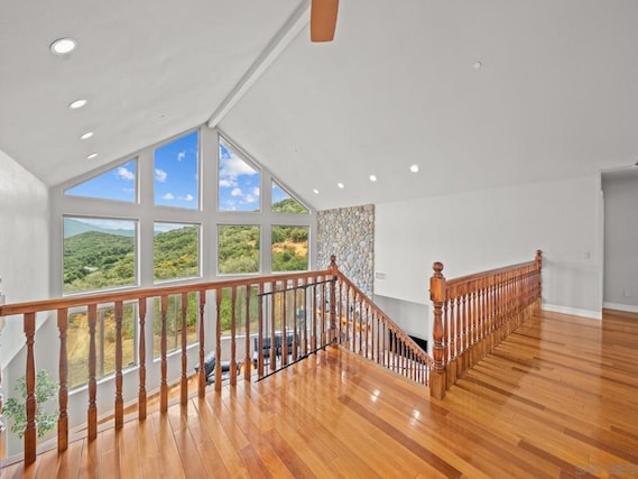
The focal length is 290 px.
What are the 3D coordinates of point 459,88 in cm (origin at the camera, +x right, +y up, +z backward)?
(181, 195, -369)

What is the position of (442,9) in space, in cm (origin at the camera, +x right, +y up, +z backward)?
(125, 233, -290)

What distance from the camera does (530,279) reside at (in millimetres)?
4394

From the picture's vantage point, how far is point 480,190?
5.55 metres

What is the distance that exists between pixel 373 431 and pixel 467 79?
393 cm

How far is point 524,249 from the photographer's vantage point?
197 inches

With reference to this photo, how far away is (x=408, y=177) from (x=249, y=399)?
16.8 feet

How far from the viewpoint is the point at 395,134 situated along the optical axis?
489 centimetres

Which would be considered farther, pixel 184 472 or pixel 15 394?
pixel 15 394

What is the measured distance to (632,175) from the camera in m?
4.58

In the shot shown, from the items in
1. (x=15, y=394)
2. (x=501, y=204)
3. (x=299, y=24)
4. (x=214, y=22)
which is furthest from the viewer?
(x=501, y=204)

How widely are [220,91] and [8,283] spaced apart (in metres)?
3.81

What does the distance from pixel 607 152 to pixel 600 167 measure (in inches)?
14.4

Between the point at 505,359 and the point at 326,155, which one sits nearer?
the point at 505,359

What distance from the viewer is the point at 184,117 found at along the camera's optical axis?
17.2 ft

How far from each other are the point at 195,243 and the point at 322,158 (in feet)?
12.2

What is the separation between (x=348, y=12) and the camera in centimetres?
317

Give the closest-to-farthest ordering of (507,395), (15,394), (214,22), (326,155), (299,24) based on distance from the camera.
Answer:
(507,395) < (214,22) < (299,24) < (15,394) < (326,155)

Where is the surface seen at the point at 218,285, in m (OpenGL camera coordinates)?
(-0.79, -0.36, -2.28)

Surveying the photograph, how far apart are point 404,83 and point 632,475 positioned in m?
4.15

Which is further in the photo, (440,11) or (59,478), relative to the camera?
(440,11)

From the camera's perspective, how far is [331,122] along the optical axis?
519 cm

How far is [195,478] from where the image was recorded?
1.51m
